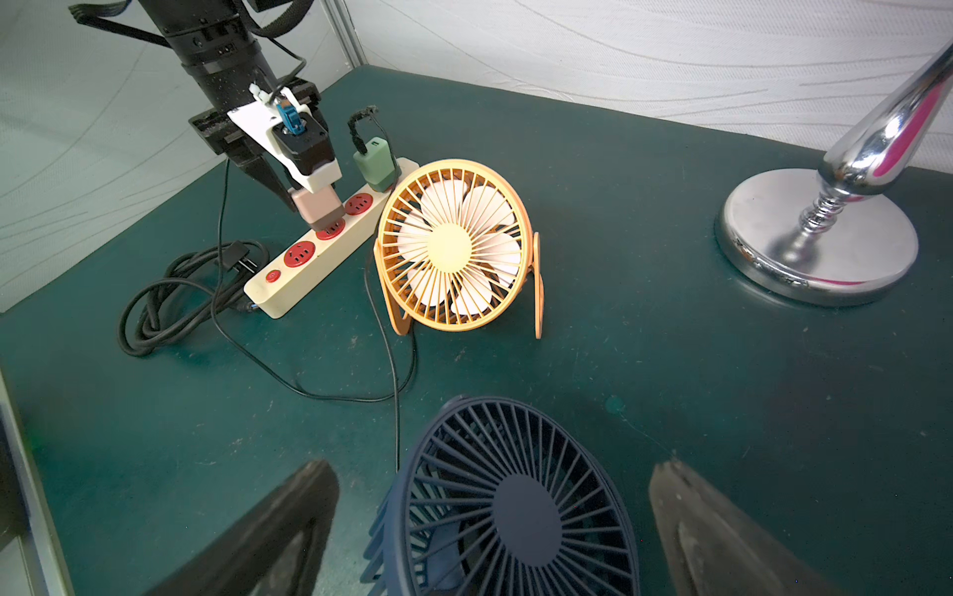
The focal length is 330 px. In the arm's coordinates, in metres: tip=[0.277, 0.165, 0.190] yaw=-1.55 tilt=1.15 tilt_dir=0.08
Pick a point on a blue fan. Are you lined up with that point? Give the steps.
Blue fan: at (501, 514)
Spot straight below the gripper: (509, 521)
Gap right in the picture ~ -0.004 m
Gap up in the picture ~ 0.003 m
Picture right, in the arm's axes = (cos(yaw), sin(yaw)) = (cos(-1.55), sin(-1.55)) = (0.021, -1.000)
Picture up, in the arm's axes = (-sin(yaw), cos(yaw)) = (1.000, 0.021)
Move = gap right * picture right + gap up * picture up = -0.004 * (0.021, -1.000) + 0.003 * (1.000, 0.021) = (0.003, 0.004) m
Goal = tip + move = (0.277, 0.165) + (0.003, 0.004) = (0.280, 0.169) m
Length of the move = sqrt(0.003**2 + 0.004**2) = 0.005 m
Lined up (within 0.02 m)? 0.005 < 0.02, so yes
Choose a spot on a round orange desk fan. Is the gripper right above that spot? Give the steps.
Round orange desk fan: at (458, 243)
Spot straight below the gripper: (509, 521)
Gap right in the picture ~ -0.037 m
Gap up in the picture ~ 0.190 m
Picture right, in the arm's axes = (cos(yaw), sin(yaw)) = (cos(-1.55), sin(-1.55)) = (0.021, -1.000)
Picture up, in the arm's axes = (-sin(yaw), cos(yaw)) = (1.000, 0.021)
Move = gap right * picture right + gap up * picture up = -0.037 * (0.021, -1.000) + 0.190 * (1.000, 0.021) = (0.189, 0.041) m
Goal = tip + move = (0.277, 0.165) + (0.189, 0.041) = (0.466, 0.206) m
Length of the move = sqrt(0.189**2 + 0.041**2) = 0.193 m
Lined up (within 0.02 m)? 0.193 >= 0.02, so no
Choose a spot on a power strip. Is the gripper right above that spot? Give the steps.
Power strip: at (296, 271)
Spot straight below the gripper: (509, 521)
Gap right in the picture ~ -0.240 m
Gap up in the picture ~ 0.233 m
Picture right, in the arm's axes = (cos(yaw), sin(yaw)) = (cos(-1.55), sin(-1.55)) = (0.021, -1.000)
Picture up, in the arm's axes = (-sin(yaw), cos(yaw)) = (1.000, 0.021)
Move = gap right * picture right + gap up * picture up = -0.240 * (0.021, -1.000) + 0.233 * (1.000, 0.021) = (0.228, 0.245) m
Goal = tip + move = (0.277, 0.165) + (0.228, 0.245) = (0.505, 0.410) m
Length of the move = sqrt(0.228**2 + 0.245**2) = 0.335 m
Lined up (within 0.02 m)? 0.335 >= 0.02, so no
